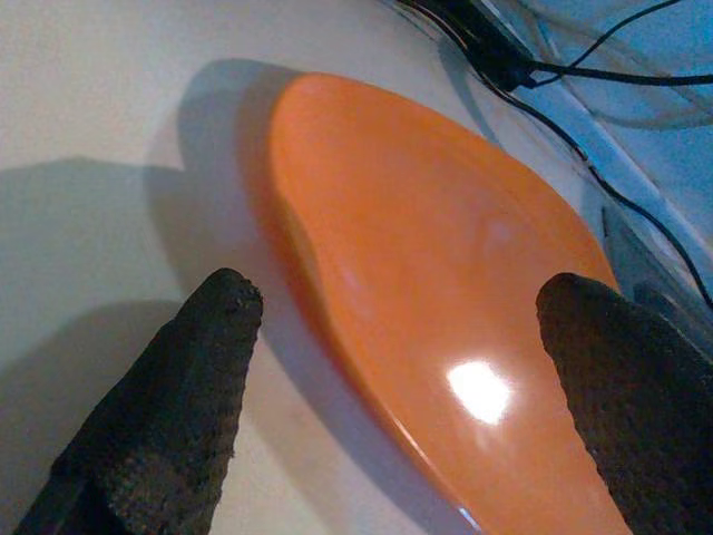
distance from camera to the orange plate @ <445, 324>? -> Estimated at 6.4 in.
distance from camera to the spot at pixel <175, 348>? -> Estimated at 2.7 in.
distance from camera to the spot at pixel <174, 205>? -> Estimated at 5.0 in.
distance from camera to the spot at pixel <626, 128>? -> Estimated at 18.1 in.
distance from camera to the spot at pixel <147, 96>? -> Estimated at 5.6 in.
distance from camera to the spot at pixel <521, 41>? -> Estimated at 17.4 in.
